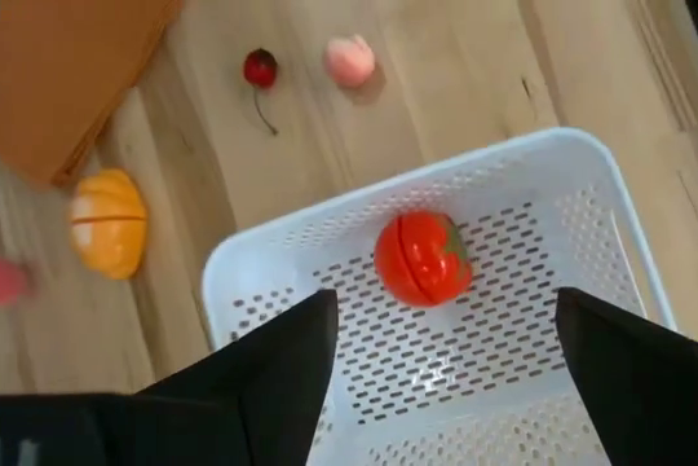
Query: Cropping away the lower part of the picture bit by bit, which of the red tomato seen at (423, 266) or the red cherry seen at (259, 64) is the last to remain?
Result: the red cherry
Query: If the image were wrongly displayed as its mirror image, which way would one look from the red cherry seen at (259, 64) to find the red tomato seen at (423, 266), left or right?
Result: left
